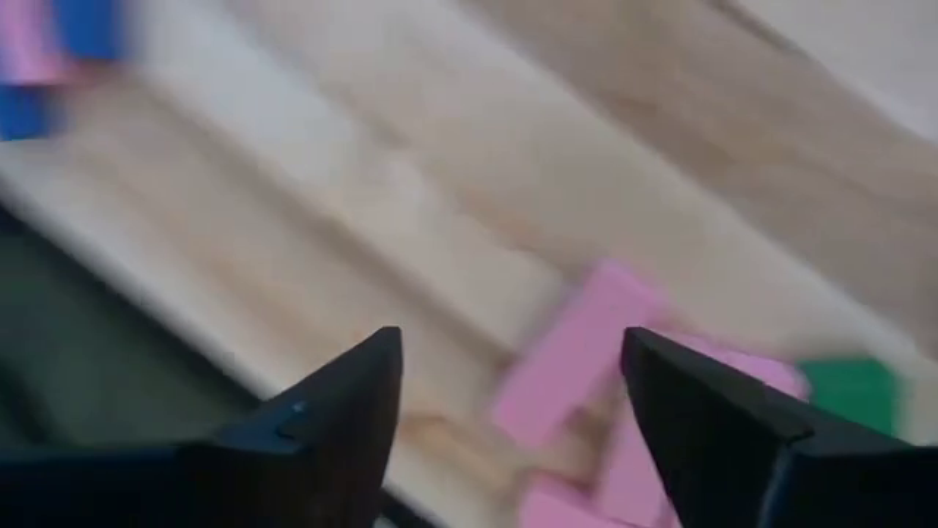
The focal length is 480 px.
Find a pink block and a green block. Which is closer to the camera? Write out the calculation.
Pink block: pixel (572, 360), depth ≈ 18.1 cm
Green block: pixel (855, 386), depth ≈ 15.1 cm
Compare the depths: 15.1 < 18.1
Closer to the camera: green block
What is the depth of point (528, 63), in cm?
15.3
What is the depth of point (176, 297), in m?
0.216
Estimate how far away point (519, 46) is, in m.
0.151
